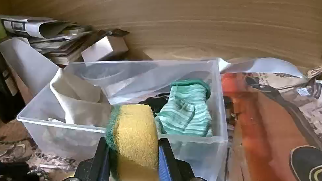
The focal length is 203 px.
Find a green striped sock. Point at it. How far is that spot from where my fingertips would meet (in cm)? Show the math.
Where the fingertips would meet: pixel (134, 151), depth ≈ 12.9 cm
Green striped sock: pixel (185, 111), depth ≈ 23.3 cm
Forward = object depth - fingertip depth = 23.3 - 12.9 = 10.4 cm
Right of the fingertips ≈ 6.1 cm
Down from the fingertips ≈ -1.8 cm
Distance = √(forward² + right² + down²) = √(10.4² + 6.1² + (-1.8)²) = 12.2 cm
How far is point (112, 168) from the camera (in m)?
0.11
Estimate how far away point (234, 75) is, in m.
0.37
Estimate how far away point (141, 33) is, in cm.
41.0
